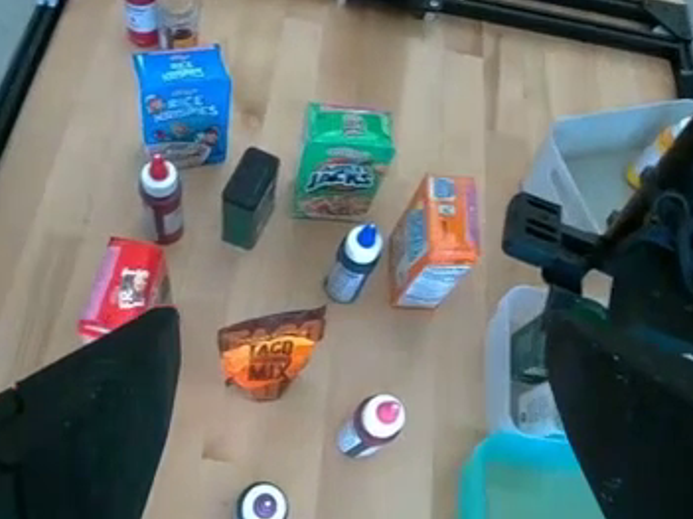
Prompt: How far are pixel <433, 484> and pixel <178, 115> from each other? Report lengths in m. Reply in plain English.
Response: roughly 0.375 meters

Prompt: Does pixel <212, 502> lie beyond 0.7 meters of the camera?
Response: No

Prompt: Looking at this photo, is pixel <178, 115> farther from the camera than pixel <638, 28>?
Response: No

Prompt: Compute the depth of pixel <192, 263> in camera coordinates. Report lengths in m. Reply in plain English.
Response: Its depth is about 0.575 meters.

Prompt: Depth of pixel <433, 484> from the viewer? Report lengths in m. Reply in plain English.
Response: Approximately 0.537 meters.

